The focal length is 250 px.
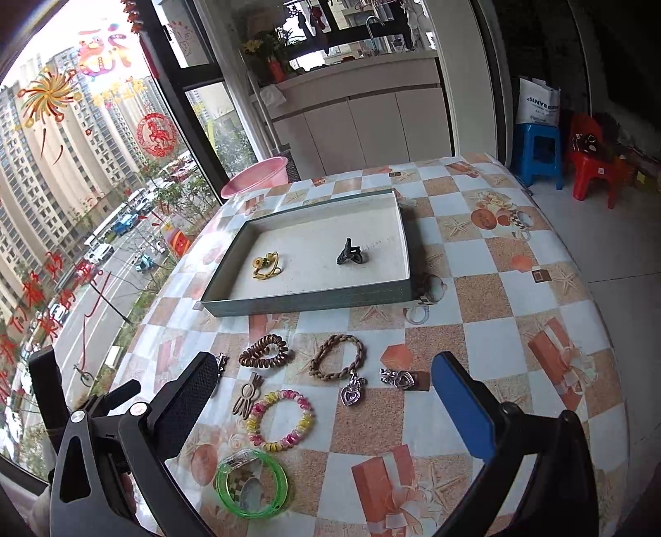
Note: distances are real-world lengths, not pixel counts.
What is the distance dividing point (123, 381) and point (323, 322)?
0.367 m

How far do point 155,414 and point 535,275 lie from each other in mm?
361

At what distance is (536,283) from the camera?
224 millimetres

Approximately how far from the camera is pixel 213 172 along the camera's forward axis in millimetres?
1218

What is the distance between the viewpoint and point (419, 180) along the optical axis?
458 millimetres

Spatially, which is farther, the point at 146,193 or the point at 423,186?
the point at 146,193

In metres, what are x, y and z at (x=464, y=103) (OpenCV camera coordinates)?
(0.762, -0.970, 0.961)

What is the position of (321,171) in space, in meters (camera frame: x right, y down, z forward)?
(-0.015, -0.763, 1.634)

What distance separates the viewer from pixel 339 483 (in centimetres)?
16.8

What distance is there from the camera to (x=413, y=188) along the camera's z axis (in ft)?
1.452

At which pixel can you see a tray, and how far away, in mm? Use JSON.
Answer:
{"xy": [305, 303], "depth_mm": 306}

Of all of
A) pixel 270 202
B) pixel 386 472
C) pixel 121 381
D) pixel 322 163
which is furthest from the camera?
pixel 322 163

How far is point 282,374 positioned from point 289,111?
1.578 meters

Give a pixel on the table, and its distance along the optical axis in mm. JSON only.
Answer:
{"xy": [516, 289], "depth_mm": 234}

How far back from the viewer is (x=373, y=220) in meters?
0.402

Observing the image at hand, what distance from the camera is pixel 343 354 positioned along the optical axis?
0.260 metres

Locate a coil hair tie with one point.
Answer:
(264, 351)

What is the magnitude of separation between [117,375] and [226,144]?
1.476 metres

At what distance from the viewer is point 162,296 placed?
0.441 metres

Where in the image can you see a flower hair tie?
(266,264)

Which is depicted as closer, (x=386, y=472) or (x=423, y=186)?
(x=386, y=472)
